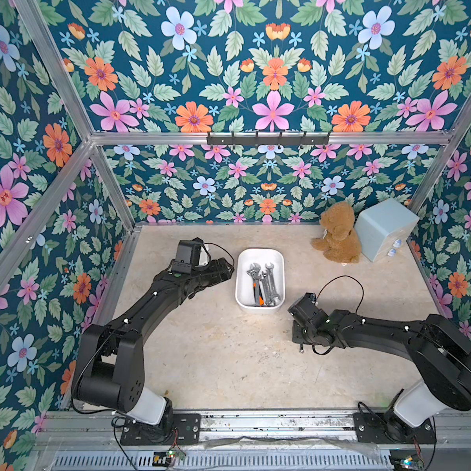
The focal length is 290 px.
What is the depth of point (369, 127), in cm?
94.3
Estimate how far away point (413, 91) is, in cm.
85.6
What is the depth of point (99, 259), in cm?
105.4
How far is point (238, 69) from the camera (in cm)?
80.4
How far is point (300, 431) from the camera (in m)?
0.76
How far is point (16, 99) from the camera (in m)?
0.69
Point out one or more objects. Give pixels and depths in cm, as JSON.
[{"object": "large silver open-end wrench", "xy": [274, 298], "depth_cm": 98.6}, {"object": "white plastic storage box", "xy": [244, 282], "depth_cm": 104.3}, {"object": "orange-handled adjustable wrench", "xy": [254, 270], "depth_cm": 106.1}, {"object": "black hook rail", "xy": [255, 140], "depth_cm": 94.0}, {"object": "brown teddy bear", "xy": [340, 242], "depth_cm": 103.7}]
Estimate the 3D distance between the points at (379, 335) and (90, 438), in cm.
76.1
